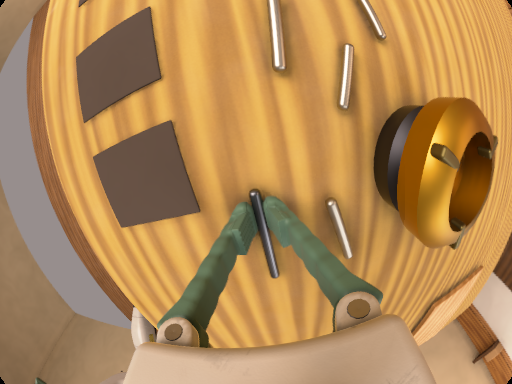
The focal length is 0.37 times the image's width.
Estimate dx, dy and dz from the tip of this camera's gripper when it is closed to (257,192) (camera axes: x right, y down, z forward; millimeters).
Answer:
(-3, -20, -15)

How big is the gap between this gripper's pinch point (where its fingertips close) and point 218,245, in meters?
0.062

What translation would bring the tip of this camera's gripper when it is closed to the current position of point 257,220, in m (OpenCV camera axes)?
(-0.003, 0.005, -0.006)

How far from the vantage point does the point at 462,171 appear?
0.114m

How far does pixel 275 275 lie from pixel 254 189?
0.333 ft

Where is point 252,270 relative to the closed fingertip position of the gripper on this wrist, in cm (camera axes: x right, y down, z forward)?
(-0.8, 6.9, 3.0)

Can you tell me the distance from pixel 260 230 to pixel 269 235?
0.43 inches

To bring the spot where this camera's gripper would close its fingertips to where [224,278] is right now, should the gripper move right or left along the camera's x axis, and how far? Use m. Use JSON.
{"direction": "left", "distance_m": 0.024}

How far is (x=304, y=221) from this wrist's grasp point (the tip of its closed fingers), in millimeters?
46

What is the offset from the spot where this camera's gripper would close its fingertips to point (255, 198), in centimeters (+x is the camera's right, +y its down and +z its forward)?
(-0.4, -1.5, -1.4)

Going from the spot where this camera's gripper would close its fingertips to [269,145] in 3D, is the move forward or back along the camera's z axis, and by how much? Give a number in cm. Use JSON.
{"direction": "back", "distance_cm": 1.9}

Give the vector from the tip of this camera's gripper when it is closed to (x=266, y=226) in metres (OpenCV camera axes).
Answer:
(0.006, 0.011, -0.003)

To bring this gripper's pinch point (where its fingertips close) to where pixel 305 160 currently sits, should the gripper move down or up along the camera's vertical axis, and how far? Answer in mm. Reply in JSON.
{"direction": "up", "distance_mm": 48}

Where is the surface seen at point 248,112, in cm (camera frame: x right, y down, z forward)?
(-0.6, -6.5, 14.6)

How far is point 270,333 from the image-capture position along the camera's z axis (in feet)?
0.869

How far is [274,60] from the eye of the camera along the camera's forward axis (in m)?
0.122

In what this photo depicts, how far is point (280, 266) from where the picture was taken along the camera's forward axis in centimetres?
20.4

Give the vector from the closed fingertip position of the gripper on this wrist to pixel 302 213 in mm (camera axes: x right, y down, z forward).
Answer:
(41, 0, 4)

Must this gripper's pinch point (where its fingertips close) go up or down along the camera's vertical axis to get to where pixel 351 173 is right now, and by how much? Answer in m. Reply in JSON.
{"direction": "up", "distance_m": 0.038}
